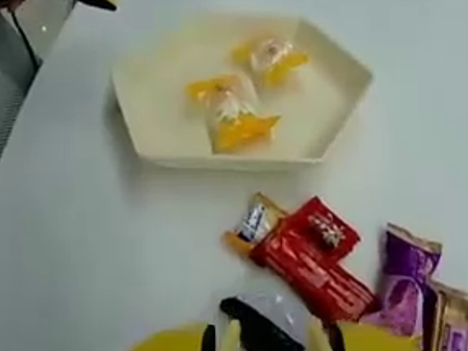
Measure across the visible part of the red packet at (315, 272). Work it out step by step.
True size ≈ 2.4 cm
Opposite edges: (299, 293), (326, 260)
Size in the image = sqrt((326 - 299)^2 + (293 - 260)^2) = 43 px
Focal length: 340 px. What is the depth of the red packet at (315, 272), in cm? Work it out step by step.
Distance = focal length * true size / size in the image = 340 * 2.4 / 43 = 19.0 cm
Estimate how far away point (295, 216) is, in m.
0.211
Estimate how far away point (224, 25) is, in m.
0.330
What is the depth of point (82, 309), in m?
0.171
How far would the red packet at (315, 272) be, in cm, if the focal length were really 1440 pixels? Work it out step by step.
Distance = focal length * true size / size in the image = 1440 * 2.4 / 43 = 80.4 cm
